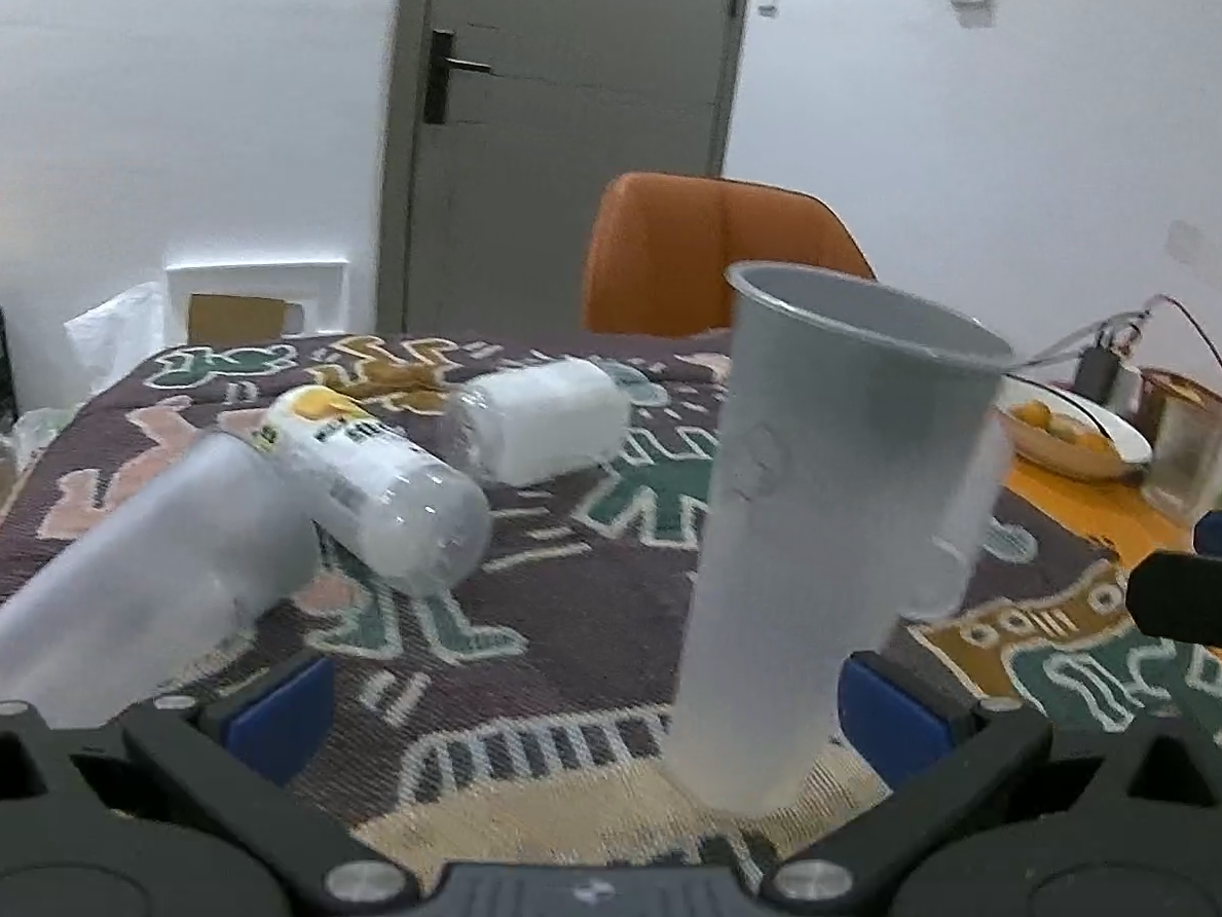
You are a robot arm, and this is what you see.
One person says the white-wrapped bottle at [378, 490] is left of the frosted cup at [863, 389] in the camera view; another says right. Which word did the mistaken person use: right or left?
right

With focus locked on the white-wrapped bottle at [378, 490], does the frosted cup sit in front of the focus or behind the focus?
in front of the focus

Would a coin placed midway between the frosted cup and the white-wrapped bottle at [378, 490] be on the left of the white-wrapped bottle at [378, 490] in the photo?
no

